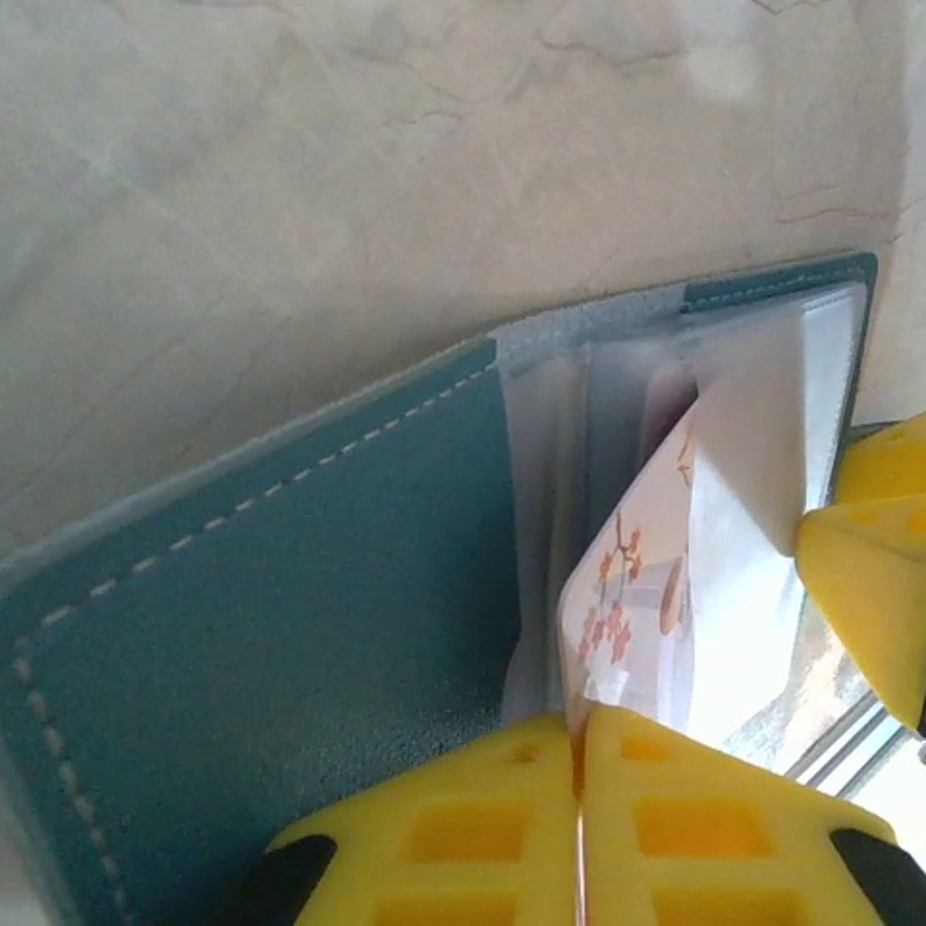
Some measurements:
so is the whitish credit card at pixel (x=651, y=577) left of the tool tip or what nope
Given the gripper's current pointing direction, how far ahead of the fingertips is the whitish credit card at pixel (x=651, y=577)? about 1.0 inches
